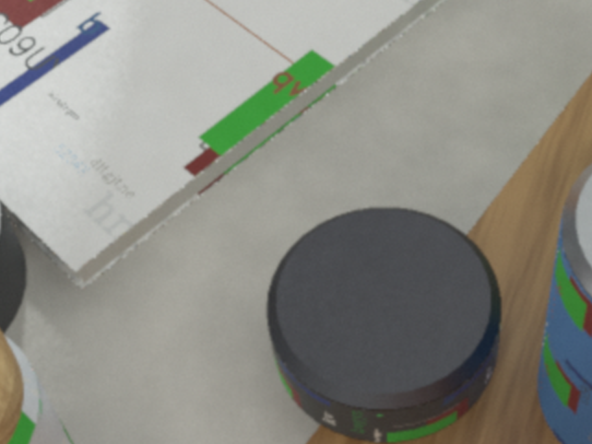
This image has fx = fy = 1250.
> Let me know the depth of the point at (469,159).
Approx. 52.4 cm.
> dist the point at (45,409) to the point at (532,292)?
Approx. 20.1 cm.
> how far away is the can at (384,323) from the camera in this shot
Approx. 44.3 cm.
